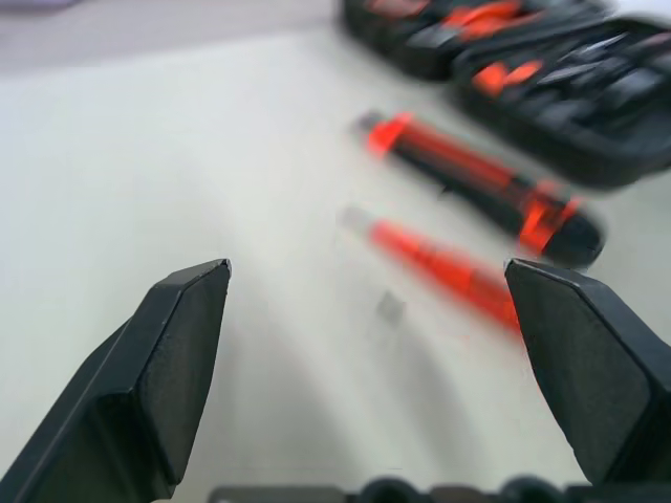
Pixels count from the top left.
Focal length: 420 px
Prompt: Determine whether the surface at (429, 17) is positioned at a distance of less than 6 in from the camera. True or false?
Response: false

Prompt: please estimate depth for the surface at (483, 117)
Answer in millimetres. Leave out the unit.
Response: 256

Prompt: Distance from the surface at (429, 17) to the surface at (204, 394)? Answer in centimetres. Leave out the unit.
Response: 34.2

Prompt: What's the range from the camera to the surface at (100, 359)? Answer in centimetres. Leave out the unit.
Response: 6.2

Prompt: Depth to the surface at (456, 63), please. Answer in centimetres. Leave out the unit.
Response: 28.0

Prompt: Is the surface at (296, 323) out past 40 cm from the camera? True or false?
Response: false

